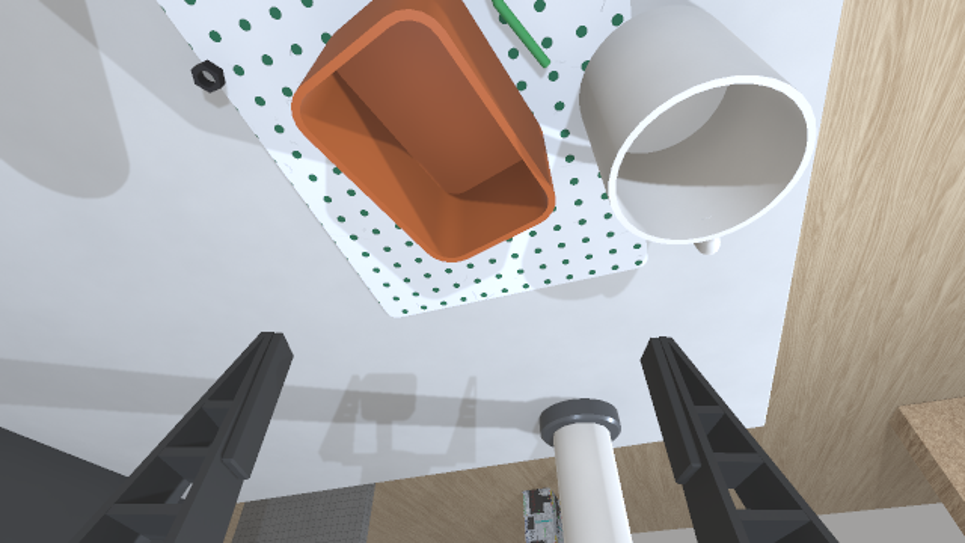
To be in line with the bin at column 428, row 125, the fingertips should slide 27 mm to the left.
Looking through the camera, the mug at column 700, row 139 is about 249 mm away.
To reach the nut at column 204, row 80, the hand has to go left.
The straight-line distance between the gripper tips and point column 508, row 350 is 307 mm.
